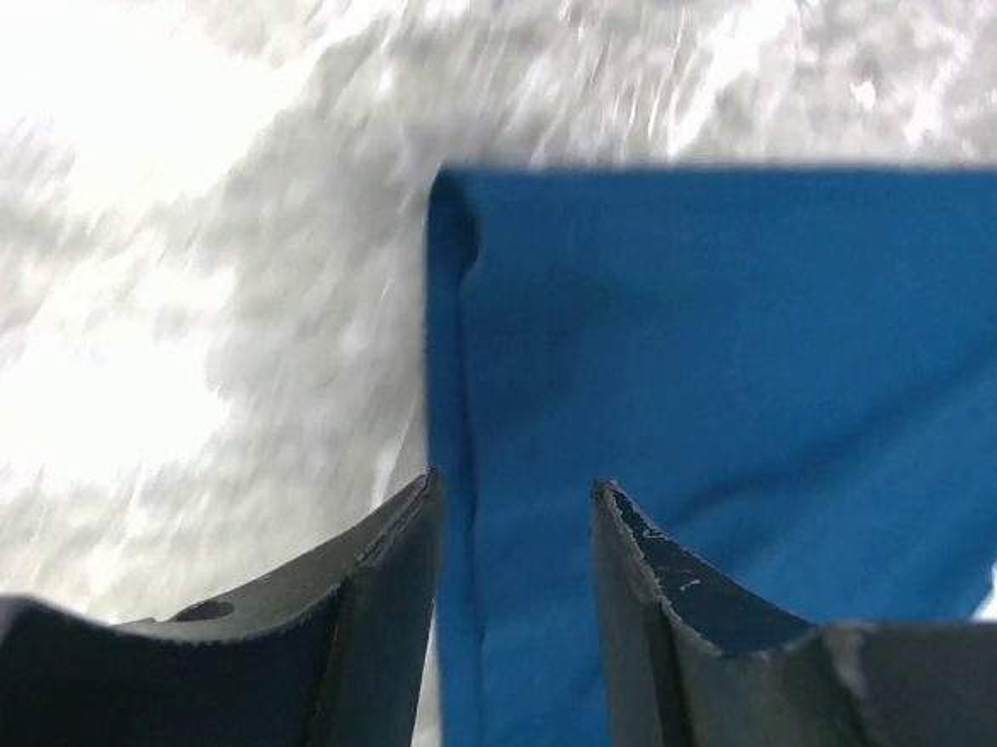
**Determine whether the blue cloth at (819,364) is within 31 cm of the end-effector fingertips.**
yes

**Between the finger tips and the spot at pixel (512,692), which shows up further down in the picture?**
the spot at pixel (512,692)

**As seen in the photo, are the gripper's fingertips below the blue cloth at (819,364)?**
yes

